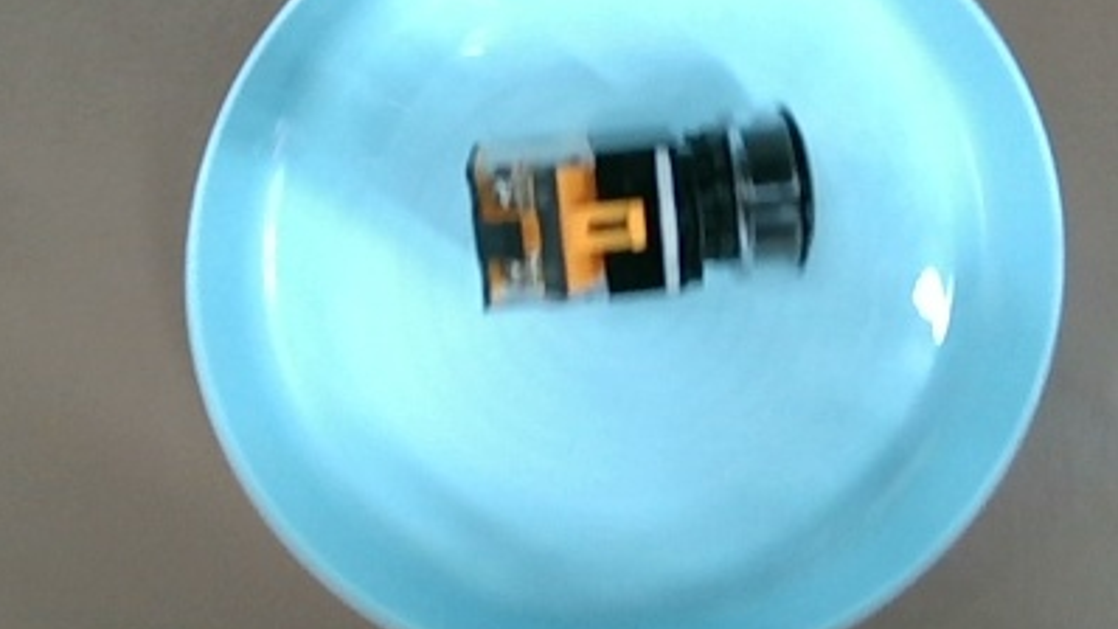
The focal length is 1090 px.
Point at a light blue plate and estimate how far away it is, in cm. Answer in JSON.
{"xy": [633, 492], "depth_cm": 25.8}
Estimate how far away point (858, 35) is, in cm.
22.9
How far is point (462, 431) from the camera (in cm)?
25.3
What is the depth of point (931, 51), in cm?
22.8
